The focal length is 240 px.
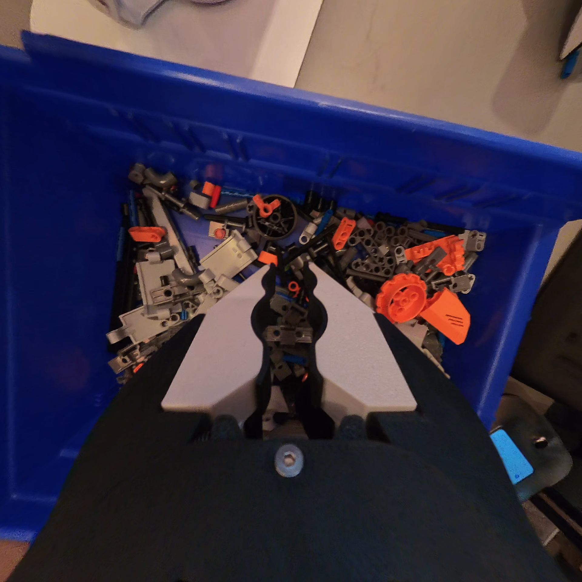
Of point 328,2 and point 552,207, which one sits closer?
point 552,207

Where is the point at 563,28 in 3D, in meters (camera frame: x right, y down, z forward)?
(0.196, -0.188, 0.175)

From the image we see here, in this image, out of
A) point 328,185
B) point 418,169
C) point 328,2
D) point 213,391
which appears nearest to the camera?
point 213,391

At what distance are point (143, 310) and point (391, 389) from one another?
16.7cm

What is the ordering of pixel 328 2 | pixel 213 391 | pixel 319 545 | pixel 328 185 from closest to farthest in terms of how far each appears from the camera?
pixel 319 545 < pixel 213 391 < pixel 328 185 < pixel 328 2

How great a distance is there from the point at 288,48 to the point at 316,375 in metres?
0.212

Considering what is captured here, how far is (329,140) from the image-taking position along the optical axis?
0.102 m

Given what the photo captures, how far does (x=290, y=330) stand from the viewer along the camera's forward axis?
0.180 meters

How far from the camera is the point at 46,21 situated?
0.155 metres

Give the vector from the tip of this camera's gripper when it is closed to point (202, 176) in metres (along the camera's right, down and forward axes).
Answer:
(-0.060, -0.062, 0.013)

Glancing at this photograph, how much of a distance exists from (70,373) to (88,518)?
0.497 feet

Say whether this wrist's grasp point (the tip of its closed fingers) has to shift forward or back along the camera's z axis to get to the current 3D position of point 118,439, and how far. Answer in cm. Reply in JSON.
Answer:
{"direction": "back", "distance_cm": 9.5}

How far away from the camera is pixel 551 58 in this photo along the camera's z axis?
17.8 cm

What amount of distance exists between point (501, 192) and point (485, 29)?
15.0 cm

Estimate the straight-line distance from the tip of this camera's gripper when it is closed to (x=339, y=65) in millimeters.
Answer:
149

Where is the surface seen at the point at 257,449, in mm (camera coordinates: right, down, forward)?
(-7, 33, 51)

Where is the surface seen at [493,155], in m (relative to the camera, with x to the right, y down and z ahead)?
(0.078, -0.053, 0.094)

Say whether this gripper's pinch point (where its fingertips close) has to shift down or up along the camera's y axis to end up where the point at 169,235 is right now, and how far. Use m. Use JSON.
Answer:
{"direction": "up", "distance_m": 0.024}

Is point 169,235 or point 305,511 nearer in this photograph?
point 305,511

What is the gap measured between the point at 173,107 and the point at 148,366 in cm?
9.8

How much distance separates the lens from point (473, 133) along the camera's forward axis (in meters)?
0.087

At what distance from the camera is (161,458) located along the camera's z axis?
1.96 inches

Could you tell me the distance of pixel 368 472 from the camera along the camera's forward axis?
0.047 metres

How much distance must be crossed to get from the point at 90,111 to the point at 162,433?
13.6 cm

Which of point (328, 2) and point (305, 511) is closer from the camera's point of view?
point (305, 511)

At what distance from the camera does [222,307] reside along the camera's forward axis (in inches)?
3.83

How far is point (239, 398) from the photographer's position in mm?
67
